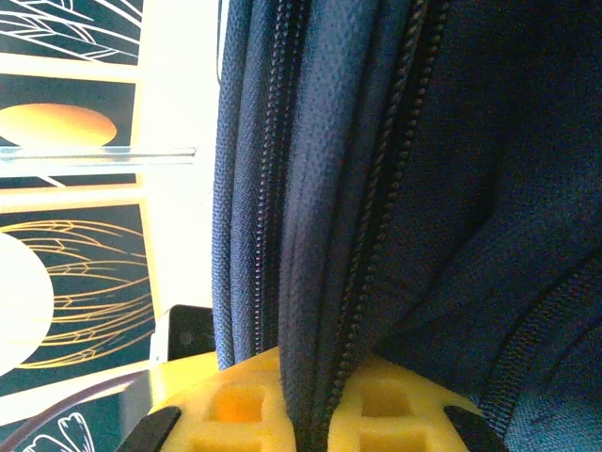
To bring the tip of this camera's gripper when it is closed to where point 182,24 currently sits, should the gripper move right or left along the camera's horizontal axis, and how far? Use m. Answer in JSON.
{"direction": "left", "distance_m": 0.146}

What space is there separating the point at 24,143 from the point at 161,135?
227 millimetres

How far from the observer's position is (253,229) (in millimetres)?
80

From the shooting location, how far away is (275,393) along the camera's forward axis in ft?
0.224

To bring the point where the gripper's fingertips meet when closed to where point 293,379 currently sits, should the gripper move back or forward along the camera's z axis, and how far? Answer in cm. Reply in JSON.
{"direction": "back", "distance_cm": 2.6}

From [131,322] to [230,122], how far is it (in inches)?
28.20

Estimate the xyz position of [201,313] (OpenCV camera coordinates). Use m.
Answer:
(-0.066, 0.055, 0.246)

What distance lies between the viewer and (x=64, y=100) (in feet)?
1.818

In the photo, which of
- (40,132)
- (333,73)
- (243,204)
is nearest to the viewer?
(333,73)

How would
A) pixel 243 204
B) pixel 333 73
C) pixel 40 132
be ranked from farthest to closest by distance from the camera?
pixel 40 132
pixel 243 204
pixel 333 73

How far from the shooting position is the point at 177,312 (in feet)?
0.779

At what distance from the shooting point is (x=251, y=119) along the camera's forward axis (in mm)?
74

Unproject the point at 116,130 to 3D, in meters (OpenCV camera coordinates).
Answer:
(-0.331, -0.179, 0.662)

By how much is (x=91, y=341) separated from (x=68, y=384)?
0.250 feet

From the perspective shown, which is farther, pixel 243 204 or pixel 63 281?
pixel 63 281

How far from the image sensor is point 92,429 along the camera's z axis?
0.633 m

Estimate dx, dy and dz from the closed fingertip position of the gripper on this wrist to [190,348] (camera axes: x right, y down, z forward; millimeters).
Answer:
(-71, 39, 137)

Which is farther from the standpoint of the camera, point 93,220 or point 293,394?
point 93,220

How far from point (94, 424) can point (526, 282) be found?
0.758 metres

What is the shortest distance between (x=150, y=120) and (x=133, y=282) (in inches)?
12.10

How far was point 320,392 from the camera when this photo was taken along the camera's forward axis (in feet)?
0.221

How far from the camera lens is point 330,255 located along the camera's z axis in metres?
0.062

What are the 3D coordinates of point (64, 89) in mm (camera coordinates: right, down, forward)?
(-341, -202, 531)

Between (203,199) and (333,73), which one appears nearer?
(333,73)

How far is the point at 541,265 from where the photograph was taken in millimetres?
83

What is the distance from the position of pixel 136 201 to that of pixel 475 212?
2.510 feet

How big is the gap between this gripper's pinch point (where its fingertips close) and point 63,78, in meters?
0.585
